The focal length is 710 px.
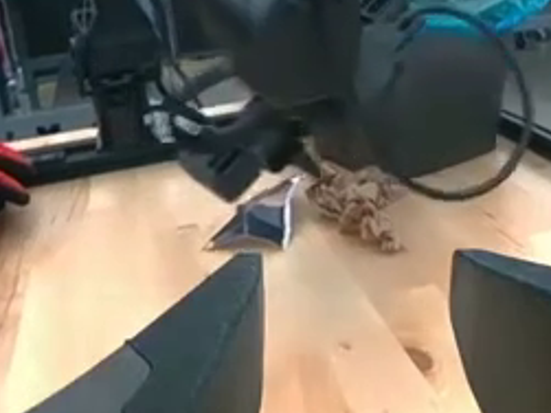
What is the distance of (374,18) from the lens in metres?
0.440

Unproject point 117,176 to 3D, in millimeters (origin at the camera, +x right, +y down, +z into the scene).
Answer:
(-159, -31, 721)

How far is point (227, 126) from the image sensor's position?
0.458 m

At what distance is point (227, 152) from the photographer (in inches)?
17.36

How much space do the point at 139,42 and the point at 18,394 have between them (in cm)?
37.6

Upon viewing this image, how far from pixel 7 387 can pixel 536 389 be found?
40.3 cm

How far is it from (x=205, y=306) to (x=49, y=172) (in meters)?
0.679

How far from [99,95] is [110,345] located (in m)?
0.335

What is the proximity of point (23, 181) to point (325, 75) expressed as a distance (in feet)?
1.357

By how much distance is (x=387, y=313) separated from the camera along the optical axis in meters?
0.443

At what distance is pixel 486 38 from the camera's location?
58.8 cm

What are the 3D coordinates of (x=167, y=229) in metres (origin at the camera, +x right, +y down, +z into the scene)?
(-0.089, 0.018, 0.593)

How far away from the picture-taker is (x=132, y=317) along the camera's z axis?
1.560ft

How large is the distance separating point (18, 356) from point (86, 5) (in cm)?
35.1

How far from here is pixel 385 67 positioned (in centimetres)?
40.0

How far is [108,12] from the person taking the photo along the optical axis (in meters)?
0.652

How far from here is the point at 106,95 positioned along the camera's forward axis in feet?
2.346

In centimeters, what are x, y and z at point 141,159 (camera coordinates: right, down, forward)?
(-13.8, -5.0, 74.0)
